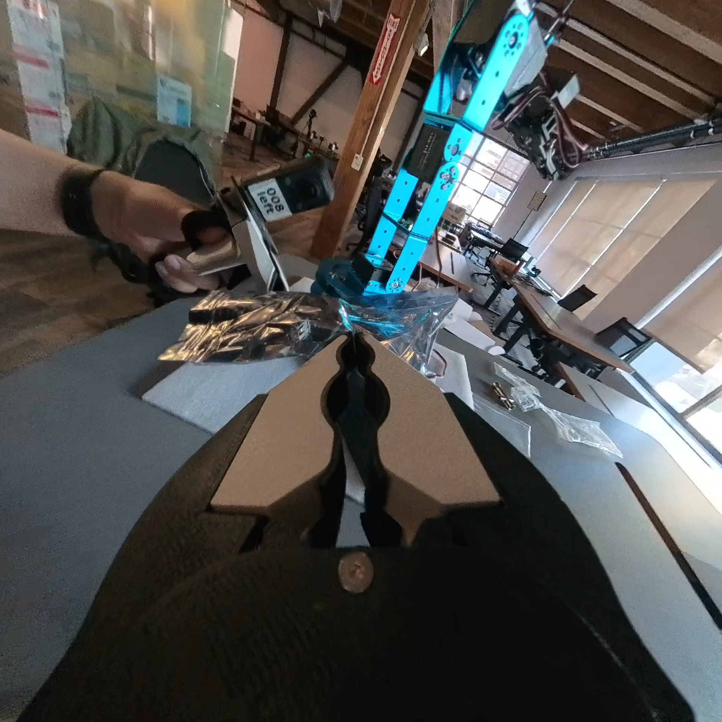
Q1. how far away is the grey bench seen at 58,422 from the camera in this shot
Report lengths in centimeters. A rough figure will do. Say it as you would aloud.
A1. Eighteen centimetres

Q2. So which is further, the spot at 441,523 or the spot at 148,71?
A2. The spot at 148,71

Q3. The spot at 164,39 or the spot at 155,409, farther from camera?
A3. The spot at 164,39

